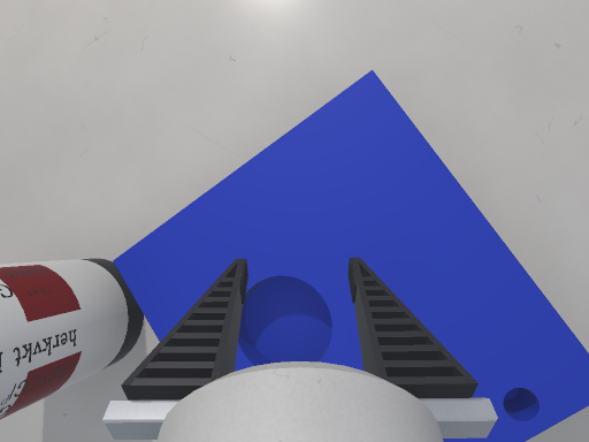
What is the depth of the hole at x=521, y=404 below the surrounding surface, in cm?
2.1 centimetres
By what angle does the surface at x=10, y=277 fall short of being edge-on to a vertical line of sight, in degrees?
0 deg
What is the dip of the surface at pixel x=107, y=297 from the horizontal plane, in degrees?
90 deg
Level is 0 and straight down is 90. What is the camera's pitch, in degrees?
79 deg
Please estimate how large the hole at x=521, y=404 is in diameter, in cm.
1.4 centimetres
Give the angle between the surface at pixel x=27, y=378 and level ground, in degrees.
90 deg
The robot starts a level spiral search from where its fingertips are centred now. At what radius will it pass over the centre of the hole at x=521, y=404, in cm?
10.5 centimetres
